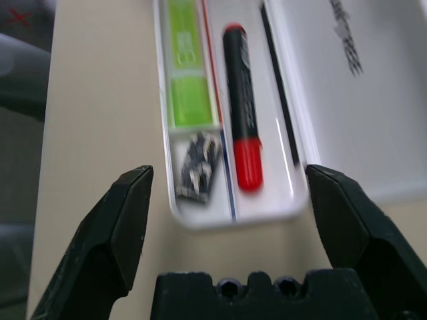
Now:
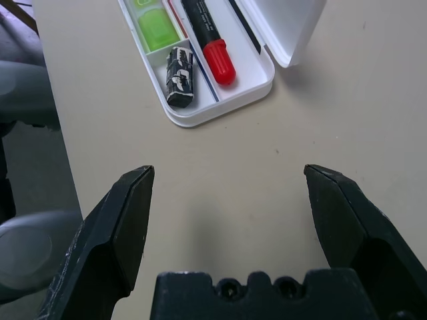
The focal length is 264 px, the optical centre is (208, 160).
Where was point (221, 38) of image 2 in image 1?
[258, 137]
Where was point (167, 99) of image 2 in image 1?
[175, 189]
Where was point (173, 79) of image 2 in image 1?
[191, 173]
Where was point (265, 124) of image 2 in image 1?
[277, 252]
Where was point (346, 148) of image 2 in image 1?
hidden
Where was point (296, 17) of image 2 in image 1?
[353, 164]
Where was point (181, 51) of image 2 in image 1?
[210, 141]
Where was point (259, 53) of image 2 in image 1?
[294, 167]
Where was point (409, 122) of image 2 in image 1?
out of view
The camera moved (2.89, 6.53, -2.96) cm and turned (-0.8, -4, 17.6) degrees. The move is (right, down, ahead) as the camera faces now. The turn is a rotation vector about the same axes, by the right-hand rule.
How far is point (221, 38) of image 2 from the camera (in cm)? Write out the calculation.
Same point in image 1: (258, 137)
Lens distortion: small
Without the rotation = (258, 137) rotated by (0.8, 4, -17.6) degrees = (267, 116)
Parallax in y = 116 - 38 = 78 px
Pixels from centre = 116 - 160 = -44 px
Depth = (focal length × move down - pixels from centre × move ahead) / parallax = (264 × 6.53 - (-44) × (-2.96)) / 78 = (1723.92 - 130.24) / 78 = 1593.68 / 78 = 20.4 cm
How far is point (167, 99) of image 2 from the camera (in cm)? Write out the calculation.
Same point in image 1: (175, 189)
Lens distortion: small
Without the rotation = (175, 189) rotated by (0.8, 4, -17.6) degrees = (203, 191)
Parallax in y = 191 - 99 = 92 px
Pixels from centre = 191 - 160 = 31 px
Depth = (focal length × move down - pixels from centre × move ahead) / parallax = (264 × 6.53 - 31 × (-2.96)) / 92 = (1723.92 - (-91.76)) / 92 = 1815.68 / 92 = 19.7 cm
